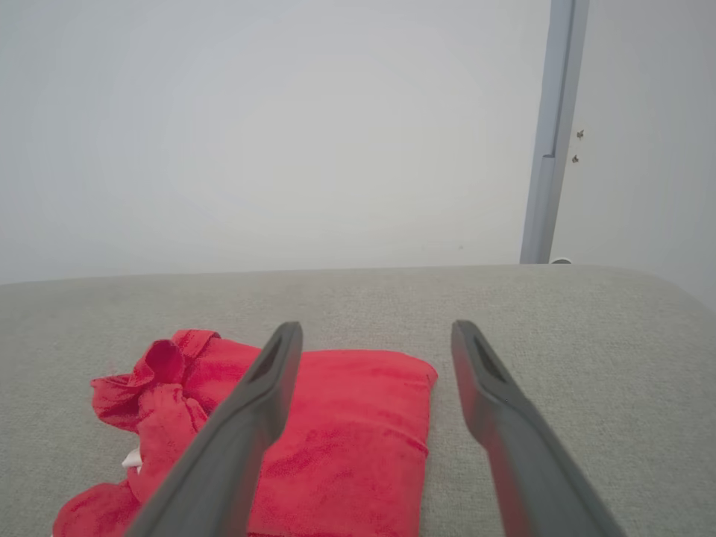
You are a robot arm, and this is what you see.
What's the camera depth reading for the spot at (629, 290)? around 0.381 m
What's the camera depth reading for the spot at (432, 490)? around 0.218 m
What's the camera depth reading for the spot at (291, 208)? around 0.653 m
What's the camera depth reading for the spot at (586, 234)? around 0.705 m
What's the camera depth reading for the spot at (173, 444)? around 0.205 m
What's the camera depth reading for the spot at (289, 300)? around 0.422 m
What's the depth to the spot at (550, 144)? around 0.600 m
